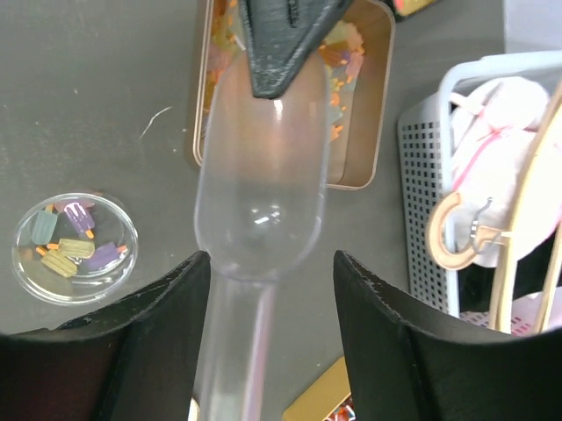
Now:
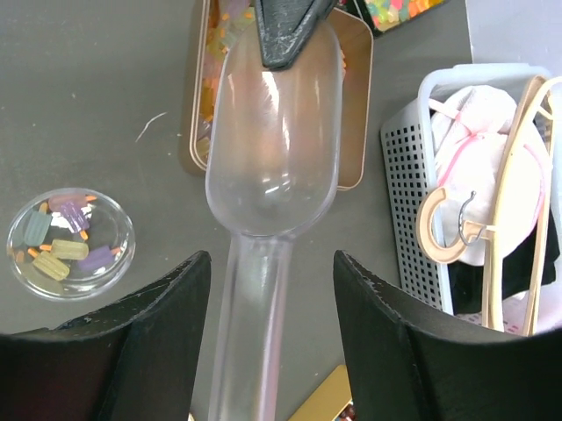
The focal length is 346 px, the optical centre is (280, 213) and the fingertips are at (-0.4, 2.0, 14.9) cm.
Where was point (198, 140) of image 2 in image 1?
[202, 138]
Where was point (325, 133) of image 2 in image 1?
[314, 164]
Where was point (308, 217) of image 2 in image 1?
[294, 256]
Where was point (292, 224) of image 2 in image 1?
[278, 263]
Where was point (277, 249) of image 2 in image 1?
[260, 291]
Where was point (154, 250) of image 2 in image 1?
[160, 247]
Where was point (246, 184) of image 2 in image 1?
[235, 216]
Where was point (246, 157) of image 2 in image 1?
[235, 188]
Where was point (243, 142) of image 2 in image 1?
[233, 172]
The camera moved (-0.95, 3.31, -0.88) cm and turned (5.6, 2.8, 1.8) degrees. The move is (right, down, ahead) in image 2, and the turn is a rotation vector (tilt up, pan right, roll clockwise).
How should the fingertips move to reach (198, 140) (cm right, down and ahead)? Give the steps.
Same point in image 1: (202, 138)
Lens distortion: small
With the camera's turn undone = (202, 138) rotated by (-5.6, -2.8, -1.8) degrees = (184, 175)
Parallax in y = 175 − 140 = 35 px
Pixels from centre = 175 − 213 = -38 px
Depth = (focal length × move down − pixels from centre × move ahead) / parallax = (346 × 3.31 − (-38) × (-0.88)) / 35 = (1145.26 − 33.44) / 35 = 1111.82 / 35 = 31.8 cm
Right of the camera = (x − centre x) × depth / focal length = (198 − 280) × 31.8 / 346 = -7.5 cm
Down from the camera = (y − centre y) × depth / focal length = (140 − 213) × 31.8 / 346 = -6.7 cm
Offset = (right, down, depth) − fingertips = (-7.5, -6.7, 31.8) − (-0.4, 2.0, 14.9) = (-7.1, -8.7, 16.9) cm
Between the fingers? no
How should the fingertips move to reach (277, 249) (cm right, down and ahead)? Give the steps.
Same point in image 1: (260, 291)
Lens distortion: small
With the camera's turn undone = (260, 291) rotated by (-5.6, -2.8, -1.8) degrees = (245, 329)
Parallax in y = 329 − 249 = 80 px
Pixels from centre = 329 − 213 = 116 px
Depth = (focal length × move down − pixels from centre × move ahead) / parallax = (346 × 3.31 − 116 × (-0.88)) / 80 = (1145.26 − (-102.08)) / 80 = 1247.34 / 80 = 15.6 cm
Right of the camera = (x − centre x) × depth / focal length = (277 − 280) × 15.6 / 346 = -0.1 cm
Down from the camera = (y − centre y) × depth / focal length = (249 − 213) × 15.6 / 346 = 1.6 cm
Offset = (right, down, depth) − fingertips = (-0.1, 1.6, 15.6) − (-0.4, 2.0, 14.9) = (0.3, -0.4, 0.7) cm
Between the fingers? maybe
